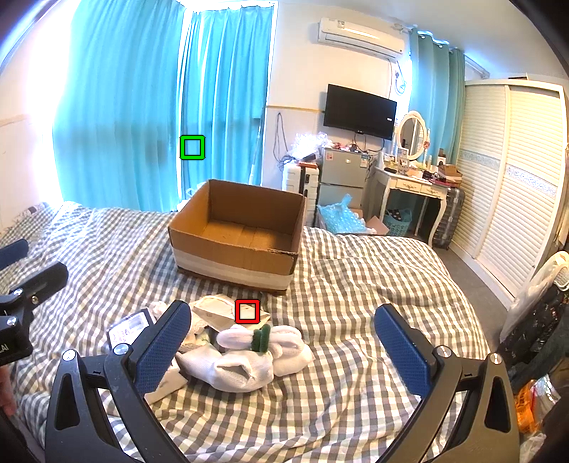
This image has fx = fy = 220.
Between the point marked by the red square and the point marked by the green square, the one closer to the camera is the point marked by the red square.
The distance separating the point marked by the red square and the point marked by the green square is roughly 215.7 cm.
